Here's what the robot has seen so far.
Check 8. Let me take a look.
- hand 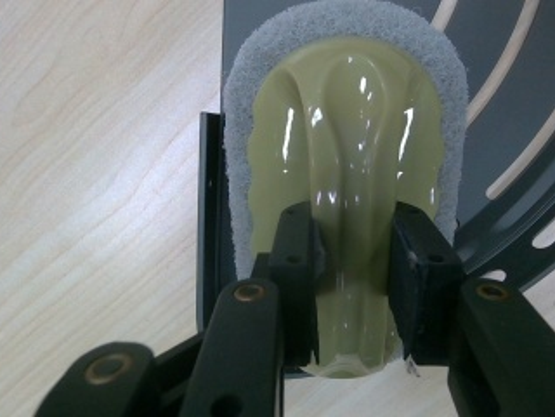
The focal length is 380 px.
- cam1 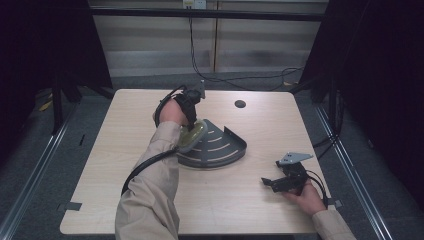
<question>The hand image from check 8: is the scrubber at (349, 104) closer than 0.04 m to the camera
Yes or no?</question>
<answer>no</answer>
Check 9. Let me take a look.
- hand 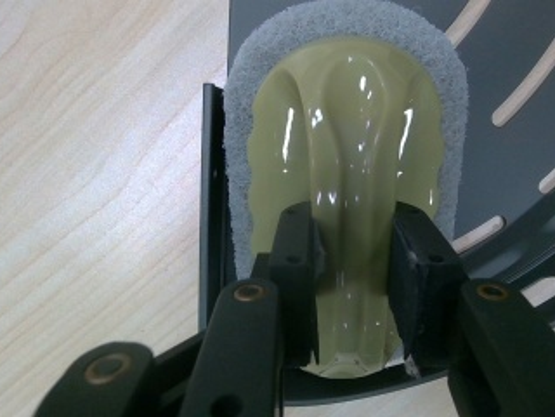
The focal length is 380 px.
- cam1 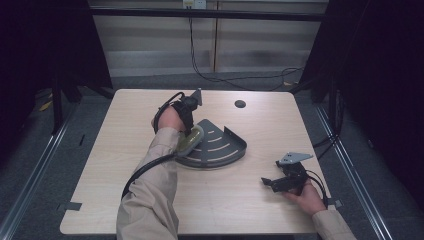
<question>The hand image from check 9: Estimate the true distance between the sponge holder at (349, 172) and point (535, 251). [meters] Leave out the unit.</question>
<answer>0.137</answer>
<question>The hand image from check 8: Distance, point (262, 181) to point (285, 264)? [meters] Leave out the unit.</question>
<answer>0.042</answer>
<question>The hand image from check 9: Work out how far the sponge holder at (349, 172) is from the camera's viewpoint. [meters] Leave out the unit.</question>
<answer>0.091</answer>
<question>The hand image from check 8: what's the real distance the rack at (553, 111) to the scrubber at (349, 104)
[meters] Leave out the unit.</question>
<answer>0.163</answer>
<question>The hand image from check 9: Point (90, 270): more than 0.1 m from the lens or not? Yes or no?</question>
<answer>yes</answer>
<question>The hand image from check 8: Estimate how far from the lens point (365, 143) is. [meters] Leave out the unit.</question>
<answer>0.090</answer>
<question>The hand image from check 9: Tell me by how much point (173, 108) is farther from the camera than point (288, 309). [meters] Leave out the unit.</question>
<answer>0.092</answer>
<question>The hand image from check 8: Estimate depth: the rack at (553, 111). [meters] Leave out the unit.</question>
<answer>0.186</answer>
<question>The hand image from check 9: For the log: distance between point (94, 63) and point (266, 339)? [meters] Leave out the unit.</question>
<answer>0.152</answer>
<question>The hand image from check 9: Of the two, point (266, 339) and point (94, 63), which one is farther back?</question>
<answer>point (94, 63)</answer>
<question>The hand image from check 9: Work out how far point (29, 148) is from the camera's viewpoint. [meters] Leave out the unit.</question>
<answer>0.174</answer>
